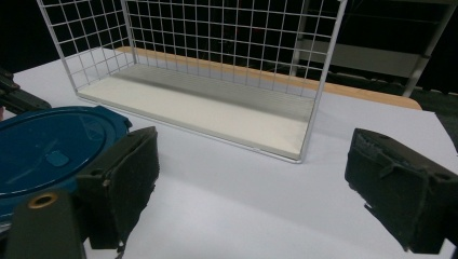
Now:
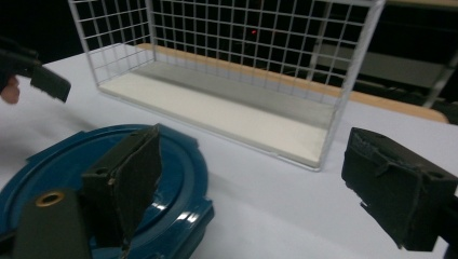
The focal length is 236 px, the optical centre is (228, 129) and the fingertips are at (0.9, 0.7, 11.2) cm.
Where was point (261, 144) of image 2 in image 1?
[244, 140]
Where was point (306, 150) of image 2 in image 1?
[287, 143]
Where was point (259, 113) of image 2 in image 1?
[241, 110]
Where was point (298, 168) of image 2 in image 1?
[280, 162]
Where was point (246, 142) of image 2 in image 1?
[229, 139]
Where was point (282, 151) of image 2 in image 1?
[264, 146]
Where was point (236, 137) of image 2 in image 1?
[218, 135]
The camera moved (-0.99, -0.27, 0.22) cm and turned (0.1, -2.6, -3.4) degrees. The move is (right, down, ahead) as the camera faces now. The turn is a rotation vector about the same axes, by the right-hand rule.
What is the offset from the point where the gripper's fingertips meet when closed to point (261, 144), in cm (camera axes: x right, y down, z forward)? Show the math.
Match in image 1: (244, 140)
Lens distortion: small
With the camera's turn undone = (244, 140) rotated by (-0.1, 2.6, 3.4) degrees = (254, 142)
Shift in x = 254 − 261 = -7 px, too small to triangulate
Depth ≈ 31.2 cm
Right of the camera = (x − centre x) × depth / focal length = (261 − 228) × 31.2 / 236 = 4.4 cm
Down from the camera = (y − centre y) × depth / focal length = (144 − 129) × 31.2 / 236 = 2.0 cm
From the fingertips = (right, down, depth) − fingertips = (4.4, 2.0, 31.2) − (0.9, 0.7, 11.2) = (3.5, 1.3, 20.0) cm
Would closing now pinch that exact spot? no
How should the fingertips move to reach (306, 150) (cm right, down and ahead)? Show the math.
Match in image 1: (287, 143)
Lens distortion: small
With the camera's turn undone = (287, 143) rotated by (-0.1, 2.6, 3.4) degrees = (298, 147)
Shift in x = 298 − 306 = -8 px, too small to triangulate
Depth ≈ 30.2 cm
Right of the camera = (x − centre x) × depth / focal length = (306 − 228) × 30.2 / 236 = 10.0 cm
Down from the camera = (y − centre y) × depth / focal length = (150 − 129) × 30.2 / 236 = 2.7 cm
From the fingertips = (right, down, depth) − fingertips = (10.0, 2.7, 30.2) − (0.9, 0.7, 11.2) = (9.1, 2.0, 19.0) cm
Would closing now pinch that exact spot? no
